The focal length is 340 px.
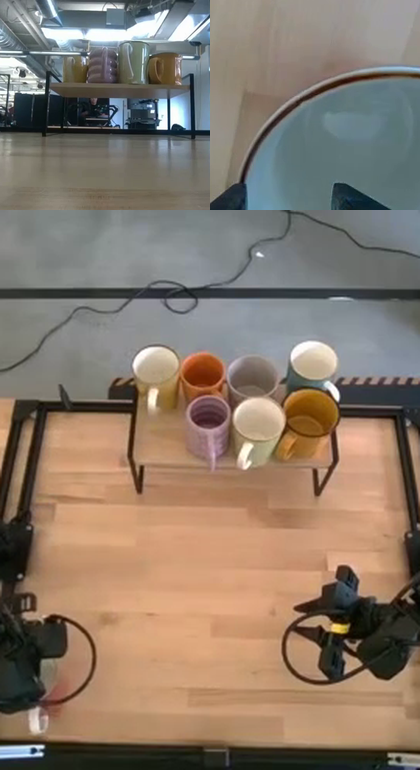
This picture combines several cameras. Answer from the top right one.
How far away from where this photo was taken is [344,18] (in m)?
0.220

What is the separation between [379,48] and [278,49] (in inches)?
2.59

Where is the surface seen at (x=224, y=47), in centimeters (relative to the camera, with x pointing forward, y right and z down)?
(20.7, -5.6, -3.6)

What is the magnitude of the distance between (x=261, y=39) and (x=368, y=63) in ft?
0.235

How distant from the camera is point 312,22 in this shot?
0.216 m

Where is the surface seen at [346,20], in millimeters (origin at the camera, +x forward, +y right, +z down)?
(221, 18, -52)

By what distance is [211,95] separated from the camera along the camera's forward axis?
21.2 cm

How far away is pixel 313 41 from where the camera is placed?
22.0 centimetres

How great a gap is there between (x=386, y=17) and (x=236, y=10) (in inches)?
3.66

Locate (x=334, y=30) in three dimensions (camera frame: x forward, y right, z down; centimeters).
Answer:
(22.1, 1.1, -4.6)

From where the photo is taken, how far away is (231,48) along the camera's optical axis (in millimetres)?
208

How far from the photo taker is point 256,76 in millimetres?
217

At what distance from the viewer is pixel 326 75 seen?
8.99 inches

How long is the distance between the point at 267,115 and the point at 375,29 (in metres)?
0.087

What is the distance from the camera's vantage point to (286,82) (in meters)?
0.223

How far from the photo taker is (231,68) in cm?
21.1

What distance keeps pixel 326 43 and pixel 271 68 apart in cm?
3.8
